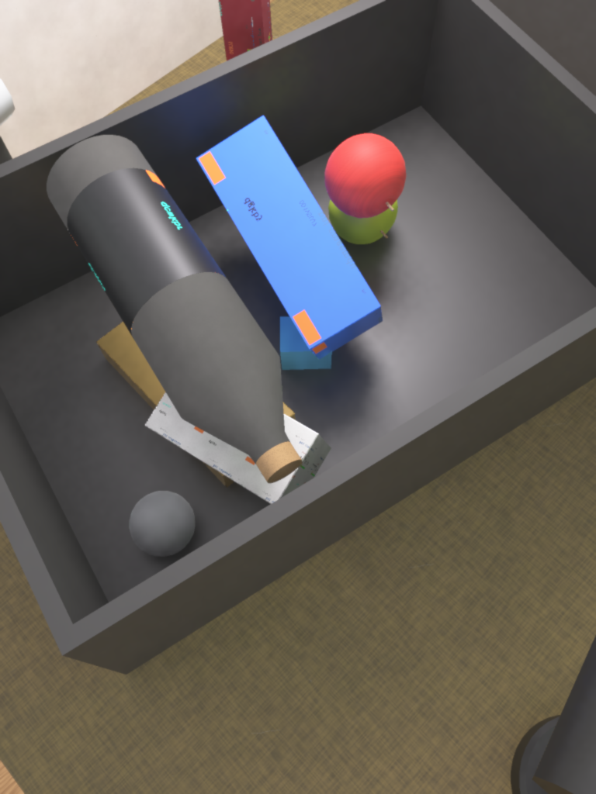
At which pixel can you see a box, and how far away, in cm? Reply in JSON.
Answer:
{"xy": [291, 238], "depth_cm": 64.4}

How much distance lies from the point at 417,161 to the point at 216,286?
0.398m

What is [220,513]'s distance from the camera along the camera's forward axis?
667 mm

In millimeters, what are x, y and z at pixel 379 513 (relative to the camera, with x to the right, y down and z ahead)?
(74, 106, 662)

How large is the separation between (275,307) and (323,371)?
0.295ft

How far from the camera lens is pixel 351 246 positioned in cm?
78.8

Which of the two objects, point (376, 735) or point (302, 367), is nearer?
point (376, 735)

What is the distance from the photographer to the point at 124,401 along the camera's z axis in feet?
2.353

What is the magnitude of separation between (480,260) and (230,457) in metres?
0.369

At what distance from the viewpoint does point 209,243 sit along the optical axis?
2.607 ft

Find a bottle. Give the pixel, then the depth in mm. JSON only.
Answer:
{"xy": [174, 299], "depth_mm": 532}

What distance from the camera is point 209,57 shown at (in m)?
0.918

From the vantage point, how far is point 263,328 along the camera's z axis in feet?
2.454

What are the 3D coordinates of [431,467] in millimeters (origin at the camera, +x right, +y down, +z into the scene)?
(115, 61, 626)

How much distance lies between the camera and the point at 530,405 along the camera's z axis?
0.648m

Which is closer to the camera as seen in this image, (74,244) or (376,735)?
(376,735)

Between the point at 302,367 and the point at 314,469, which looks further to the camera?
the point at 302,367

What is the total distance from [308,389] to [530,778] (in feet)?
1.240

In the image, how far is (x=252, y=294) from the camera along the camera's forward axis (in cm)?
76.6
